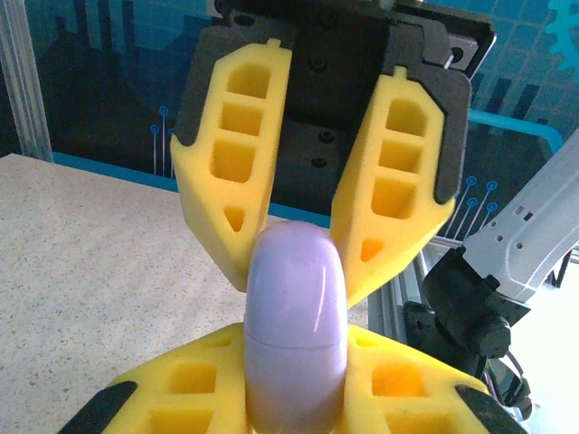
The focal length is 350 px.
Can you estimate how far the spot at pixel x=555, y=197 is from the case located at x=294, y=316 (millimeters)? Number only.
320
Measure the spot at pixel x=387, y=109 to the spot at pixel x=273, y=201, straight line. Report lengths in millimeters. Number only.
614
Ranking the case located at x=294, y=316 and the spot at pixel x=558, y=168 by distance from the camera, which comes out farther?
spot at pixel x=558, y=168
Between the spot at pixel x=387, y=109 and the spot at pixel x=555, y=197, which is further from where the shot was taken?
spot at pixel x=555, y=197
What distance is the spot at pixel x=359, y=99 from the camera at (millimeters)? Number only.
128
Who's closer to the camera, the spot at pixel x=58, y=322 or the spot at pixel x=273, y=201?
spot at pixel x=58, y=322
